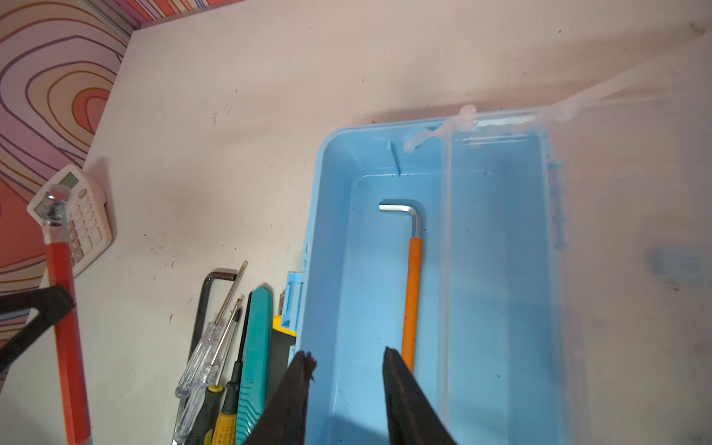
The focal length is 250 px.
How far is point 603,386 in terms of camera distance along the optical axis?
0.169 m

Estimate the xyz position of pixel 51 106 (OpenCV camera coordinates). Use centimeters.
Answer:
(-54.6, -20.4, 46.9)

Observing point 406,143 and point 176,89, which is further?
point 176,89

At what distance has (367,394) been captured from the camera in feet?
0.705

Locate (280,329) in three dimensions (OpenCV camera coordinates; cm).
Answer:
(-6.0, 9.9, 24.5)

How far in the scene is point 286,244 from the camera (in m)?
0.280

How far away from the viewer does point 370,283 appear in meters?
0.235

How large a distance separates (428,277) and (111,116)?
2.042ft

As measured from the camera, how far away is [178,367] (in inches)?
11.51

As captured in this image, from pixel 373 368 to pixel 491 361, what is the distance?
0.306 feet

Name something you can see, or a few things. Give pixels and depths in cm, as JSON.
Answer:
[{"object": "orange-sleeved hex key", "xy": [411, 300], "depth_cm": 21.3}]

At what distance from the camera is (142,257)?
0.355 meters

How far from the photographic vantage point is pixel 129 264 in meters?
0.361

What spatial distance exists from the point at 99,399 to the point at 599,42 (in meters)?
0.660

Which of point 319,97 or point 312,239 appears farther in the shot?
point 319,97

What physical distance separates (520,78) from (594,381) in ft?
0.781

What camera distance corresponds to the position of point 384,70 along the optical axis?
0.289 m

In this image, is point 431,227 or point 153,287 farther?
point 153,287
